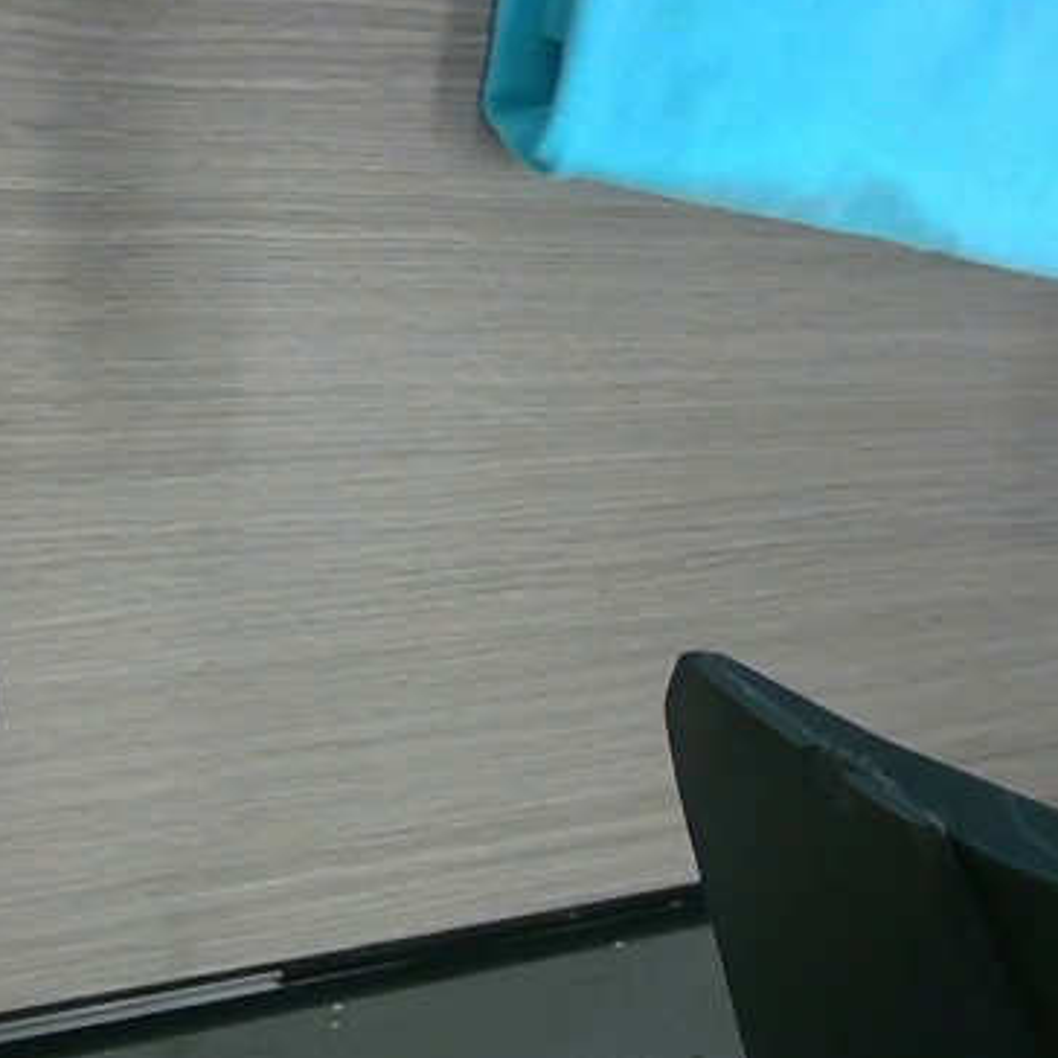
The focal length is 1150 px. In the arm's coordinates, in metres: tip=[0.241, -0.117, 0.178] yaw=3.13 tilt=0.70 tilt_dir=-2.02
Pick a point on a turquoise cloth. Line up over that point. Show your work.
Turquoise cloth: pixel (905, 33)
Spot straight below the gripper: (127, 447)
Error right in the image: about 0.219 m
Error up in the image: about 0.111 m
Image right, in the arm's axes = (cos(yaw), sin(yaw)) = (cos(3.13), sin(3.13)) = (-1.000, 0.012)
Image up, in the arm's axes = (-sin(yaw), cos(yaw)) = (-0.012, -1.000)
Move = error right * image right + error up * image up = 0.219 * (-1.000, 0.012) + 0.111 * (-0.012, -1.000) = (-0.220, -0.108) m
New position = tip + move = (0.241, -0.117) + (-0.220, -0.108) = (0.021, -0.225) m
Length of the move = sqrt((-0.220)^2 + (-0.108)^2) = 0.245 m
Lined up already (within 0.02 m)? 0.245 >= 0.02, so no
